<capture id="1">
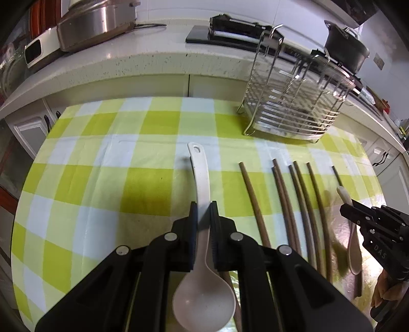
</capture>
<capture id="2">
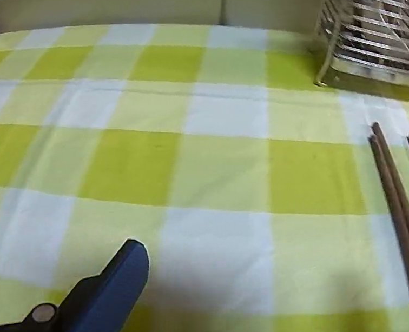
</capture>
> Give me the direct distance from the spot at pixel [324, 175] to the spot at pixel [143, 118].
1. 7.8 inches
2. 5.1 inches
2
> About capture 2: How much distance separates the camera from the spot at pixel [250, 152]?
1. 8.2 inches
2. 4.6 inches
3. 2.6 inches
1
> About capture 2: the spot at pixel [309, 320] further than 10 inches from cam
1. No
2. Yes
1
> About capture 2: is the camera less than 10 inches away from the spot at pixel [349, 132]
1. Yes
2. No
1
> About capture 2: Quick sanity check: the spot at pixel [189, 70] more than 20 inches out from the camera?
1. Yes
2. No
2
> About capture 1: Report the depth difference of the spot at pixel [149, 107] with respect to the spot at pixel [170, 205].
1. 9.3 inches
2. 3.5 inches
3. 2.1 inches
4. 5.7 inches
2
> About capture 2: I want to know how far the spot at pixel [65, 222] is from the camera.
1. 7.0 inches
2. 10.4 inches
1
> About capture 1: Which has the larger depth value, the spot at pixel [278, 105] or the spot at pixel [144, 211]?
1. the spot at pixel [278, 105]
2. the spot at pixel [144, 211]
1
